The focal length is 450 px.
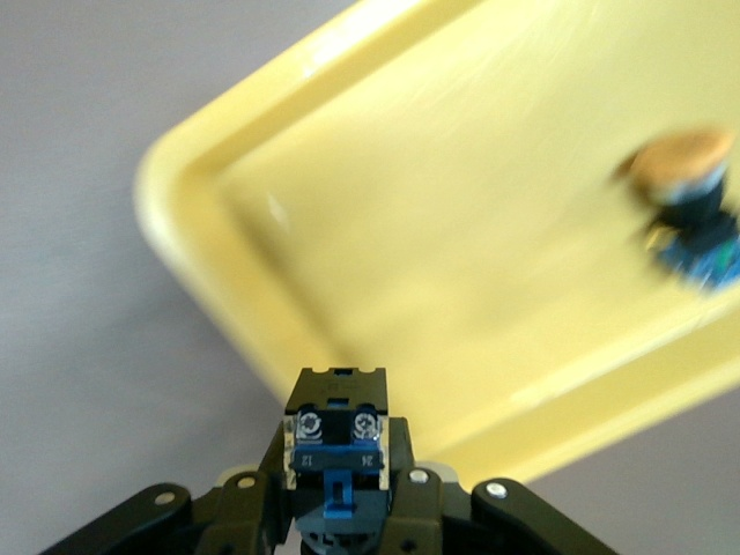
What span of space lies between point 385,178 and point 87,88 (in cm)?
13.9

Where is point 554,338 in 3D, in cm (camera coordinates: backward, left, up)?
(-26.1, -10.6, -3.4)

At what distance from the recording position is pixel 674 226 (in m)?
0.22

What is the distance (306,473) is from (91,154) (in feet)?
0.59

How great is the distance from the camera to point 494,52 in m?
0.20

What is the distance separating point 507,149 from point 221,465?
0.25m

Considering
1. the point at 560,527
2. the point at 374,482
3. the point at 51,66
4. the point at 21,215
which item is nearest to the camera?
the point at 560,527

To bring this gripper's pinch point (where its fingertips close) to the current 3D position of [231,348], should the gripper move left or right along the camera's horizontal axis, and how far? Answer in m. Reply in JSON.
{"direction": "left", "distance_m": 0.068}

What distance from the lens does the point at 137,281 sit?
0.23m

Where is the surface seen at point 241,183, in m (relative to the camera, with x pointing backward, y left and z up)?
(-0.217, 0.064, 0.047)

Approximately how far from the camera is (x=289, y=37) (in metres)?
0.19

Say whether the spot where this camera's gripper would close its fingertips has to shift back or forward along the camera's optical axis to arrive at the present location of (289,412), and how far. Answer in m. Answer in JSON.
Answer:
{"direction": "back", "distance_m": 0.044}

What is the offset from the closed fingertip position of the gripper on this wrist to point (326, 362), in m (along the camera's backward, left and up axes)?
(-0.095, 0.016, 0.012)

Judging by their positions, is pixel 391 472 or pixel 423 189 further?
pixel 423 189

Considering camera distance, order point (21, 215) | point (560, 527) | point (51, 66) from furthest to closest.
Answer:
point (21, 215) → point (51, 66) → point (560, 527)

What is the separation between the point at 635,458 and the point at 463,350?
6.03 inches

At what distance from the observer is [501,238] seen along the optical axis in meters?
0.23

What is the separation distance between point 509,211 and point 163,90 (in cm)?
17.3

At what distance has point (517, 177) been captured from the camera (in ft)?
0.73

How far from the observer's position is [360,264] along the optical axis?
0.776 ft

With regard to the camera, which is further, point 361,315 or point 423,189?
point 361,315

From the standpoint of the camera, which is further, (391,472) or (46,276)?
(46,276)

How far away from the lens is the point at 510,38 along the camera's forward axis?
7.80 inches

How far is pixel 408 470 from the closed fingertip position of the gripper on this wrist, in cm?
4.8

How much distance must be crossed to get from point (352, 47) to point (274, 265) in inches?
4.37

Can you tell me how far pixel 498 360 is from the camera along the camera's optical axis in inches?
10.44

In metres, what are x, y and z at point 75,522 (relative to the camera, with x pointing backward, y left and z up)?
(-0.296, 0.198, -0.162)
